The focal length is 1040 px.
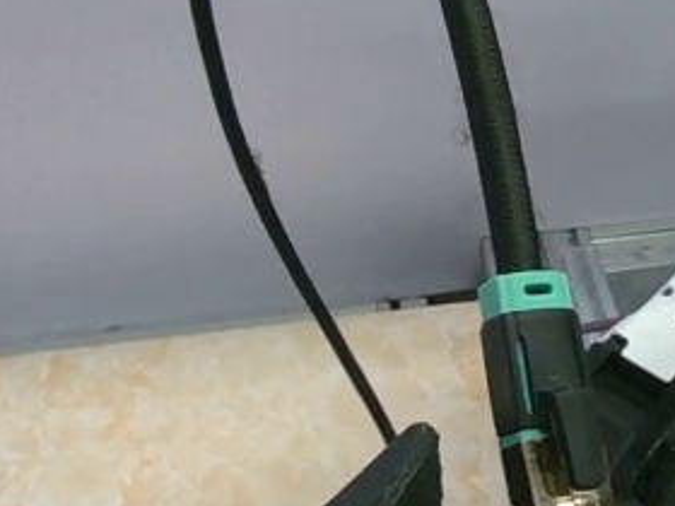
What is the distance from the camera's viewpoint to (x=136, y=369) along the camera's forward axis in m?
0.798

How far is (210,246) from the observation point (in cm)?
86.0

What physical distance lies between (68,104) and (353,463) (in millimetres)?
318

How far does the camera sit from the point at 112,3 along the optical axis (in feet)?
2.419

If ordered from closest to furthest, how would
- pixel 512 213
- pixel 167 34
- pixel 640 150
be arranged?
1. pixel 512 213
2. pixel 167 34
3. pixel 640 150

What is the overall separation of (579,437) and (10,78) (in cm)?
70.0

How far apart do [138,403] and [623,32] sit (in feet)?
1.432

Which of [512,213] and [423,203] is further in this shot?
[423,203]

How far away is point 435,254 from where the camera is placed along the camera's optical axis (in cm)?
87.2

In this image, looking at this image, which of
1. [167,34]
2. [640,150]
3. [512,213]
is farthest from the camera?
[640,150]

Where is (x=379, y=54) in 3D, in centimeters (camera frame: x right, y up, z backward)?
(3.3, 14.1, -76.1)

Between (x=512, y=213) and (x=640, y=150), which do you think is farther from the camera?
(x=640, y=150)

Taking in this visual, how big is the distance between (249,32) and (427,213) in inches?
7.87

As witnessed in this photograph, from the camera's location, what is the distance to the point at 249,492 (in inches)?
27.26

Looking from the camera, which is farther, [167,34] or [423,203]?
[423,203]

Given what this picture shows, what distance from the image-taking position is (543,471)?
0.129 meters

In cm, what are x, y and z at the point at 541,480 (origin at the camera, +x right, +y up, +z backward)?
(2.6, -2.9, -12.8)

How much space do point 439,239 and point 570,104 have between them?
15.7 cm

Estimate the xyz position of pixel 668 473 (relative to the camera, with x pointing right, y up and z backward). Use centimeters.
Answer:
(16.9, -11.3, -50.9)

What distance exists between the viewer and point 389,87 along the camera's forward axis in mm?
778

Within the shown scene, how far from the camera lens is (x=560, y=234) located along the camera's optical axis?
2.806 feet

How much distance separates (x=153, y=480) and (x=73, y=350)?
15.2 centimetres

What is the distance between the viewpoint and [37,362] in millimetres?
817
